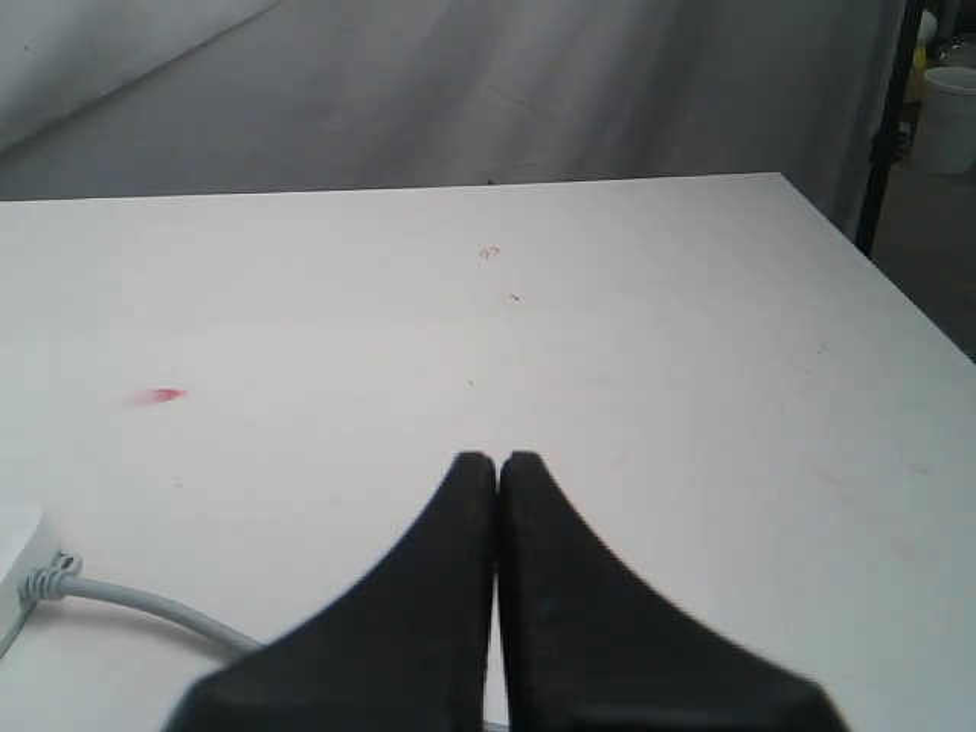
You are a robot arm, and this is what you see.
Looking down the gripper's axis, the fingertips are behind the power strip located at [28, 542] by 15.4 cm.
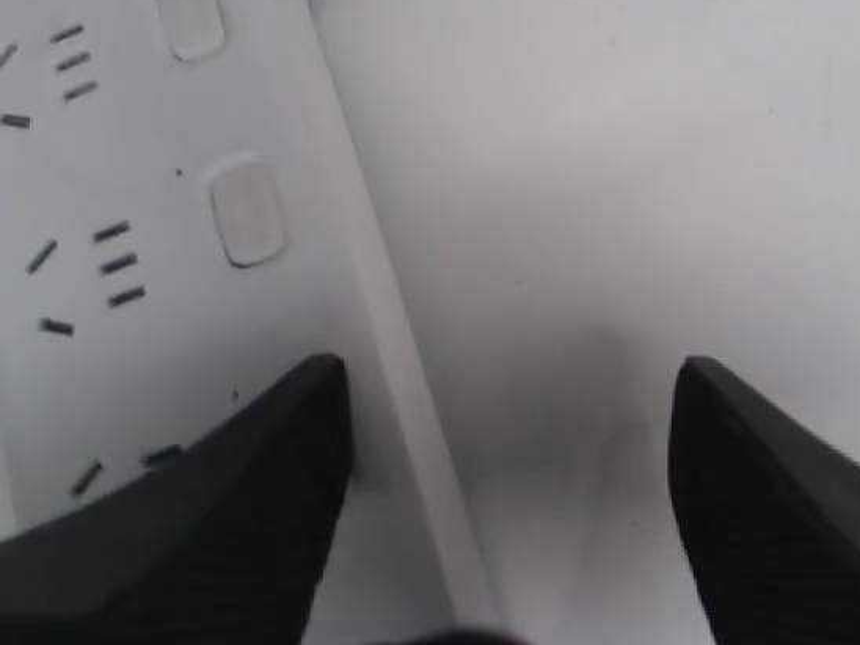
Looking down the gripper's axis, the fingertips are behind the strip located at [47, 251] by 3.3 cm.
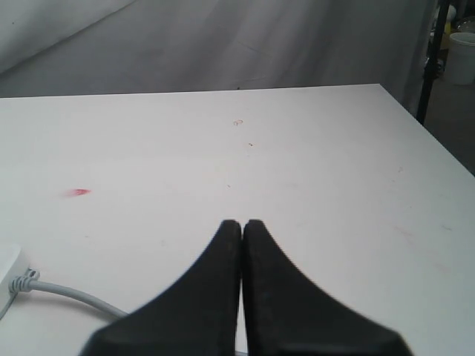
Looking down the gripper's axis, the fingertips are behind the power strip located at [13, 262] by 15.5 cm.
